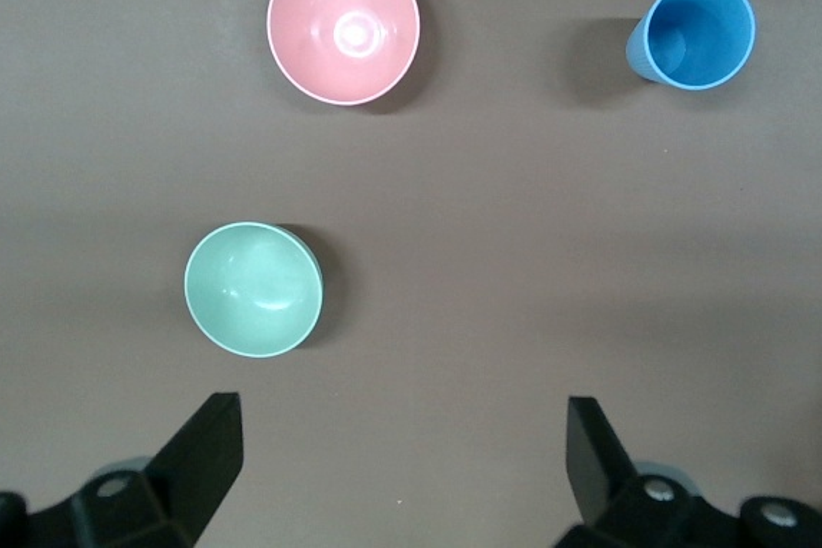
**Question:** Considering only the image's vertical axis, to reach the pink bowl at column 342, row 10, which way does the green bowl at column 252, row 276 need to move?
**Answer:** up

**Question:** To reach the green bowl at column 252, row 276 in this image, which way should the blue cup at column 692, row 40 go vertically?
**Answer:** down

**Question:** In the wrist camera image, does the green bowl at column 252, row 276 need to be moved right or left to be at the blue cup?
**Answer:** right

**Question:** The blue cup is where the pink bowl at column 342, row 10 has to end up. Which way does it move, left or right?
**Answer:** right

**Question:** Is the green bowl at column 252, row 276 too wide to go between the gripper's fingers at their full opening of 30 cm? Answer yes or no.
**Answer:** no

